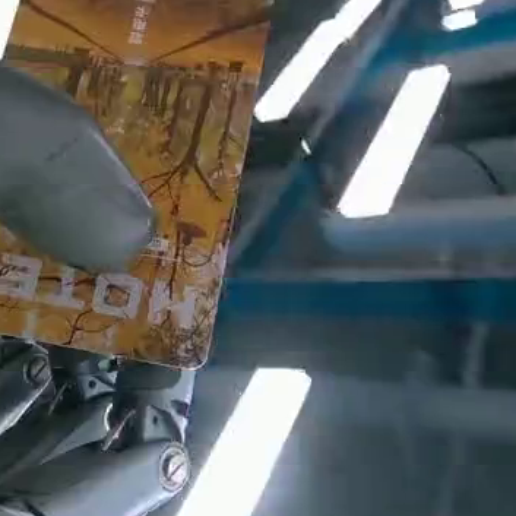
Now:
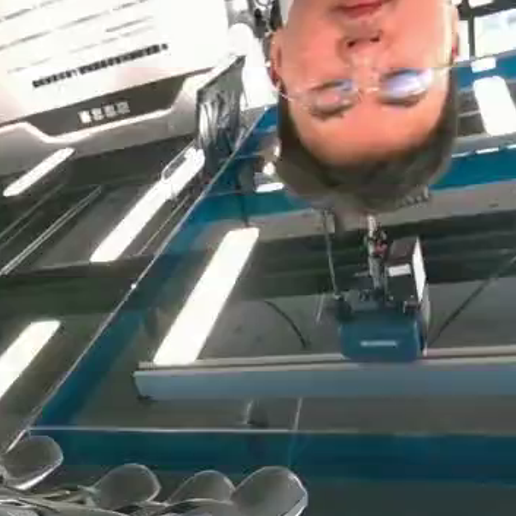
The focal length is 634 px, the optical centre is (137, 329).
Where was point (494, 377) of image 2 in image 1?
out of view
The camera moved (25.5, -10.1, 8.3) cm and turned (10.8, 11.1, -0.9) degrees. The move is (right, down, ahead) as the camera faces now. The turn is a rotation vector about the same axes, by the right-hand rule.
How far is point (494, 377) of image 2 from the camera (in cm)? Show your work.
Match in image 1: out of view, so can't triangulate
Estimated depth ≈ 202.1 cm
